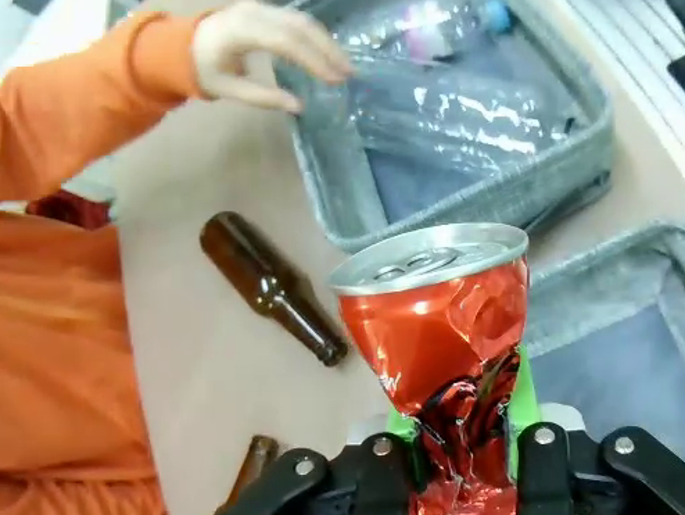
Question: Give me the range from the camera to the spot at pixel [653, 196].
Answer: 33.6 cm.

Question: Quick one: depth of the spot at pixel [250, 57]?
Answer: 60.9 cm.

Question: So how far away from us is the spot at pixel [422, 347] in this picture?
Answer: 10.8 cm.

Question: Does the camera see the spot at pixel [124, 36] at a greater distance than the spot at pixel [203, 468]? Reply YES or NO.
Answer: NO.

